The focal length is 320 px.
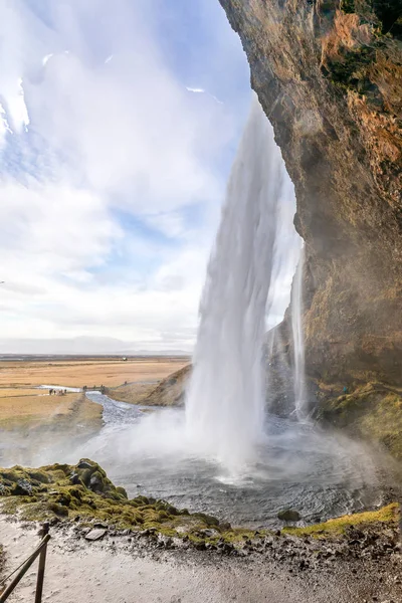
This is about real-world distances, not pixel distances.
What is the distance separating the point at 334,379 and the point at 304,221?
19.1 meters

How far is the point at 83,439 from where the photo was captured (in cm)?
2922

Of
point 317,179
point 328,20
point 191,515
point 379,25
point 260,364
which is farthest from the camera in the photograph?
point 260,364

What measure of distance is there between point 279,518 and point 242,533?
292cm

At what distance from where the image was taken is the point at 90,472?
1656 cm

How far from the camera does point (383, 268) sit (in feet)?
79.0

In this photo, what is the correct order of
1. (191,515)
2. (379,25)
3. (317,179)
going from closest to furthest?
1. (379,25)
2. (191,515)
3. (317,179)

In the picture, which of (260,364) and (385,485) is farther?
(260,364)

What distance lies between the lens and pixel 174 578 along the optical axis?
8.22m

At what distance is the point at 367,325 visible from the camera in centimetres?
2916

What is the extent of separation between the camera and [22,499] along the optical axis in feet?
41.4

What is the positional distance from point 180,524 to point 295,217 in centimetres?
3035

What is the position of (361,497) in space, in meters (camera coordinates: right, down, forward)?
(7.71, 9.45, 15.55)

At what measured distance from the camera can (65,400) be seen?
46.9m

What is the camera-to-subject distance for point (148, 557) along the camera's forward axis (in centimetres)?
923

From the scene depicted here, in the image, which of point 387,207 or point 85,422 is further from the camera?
point 85,422

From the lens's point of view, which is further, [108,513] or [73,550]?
[108,513]

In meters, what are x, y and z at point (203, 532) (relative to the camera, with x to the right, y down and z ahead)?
(0.08, 7.80, 10.93)

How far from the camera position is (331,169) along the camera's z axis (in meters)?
22.2

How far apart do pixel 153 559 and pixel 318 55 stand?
1980 cm

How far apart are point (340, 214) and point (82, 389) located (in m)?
57.9

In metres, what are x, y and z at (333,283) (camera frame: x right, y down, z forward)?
(13.32, -1.77, 32.56)

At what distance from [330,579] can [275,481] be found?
1027 centimetres
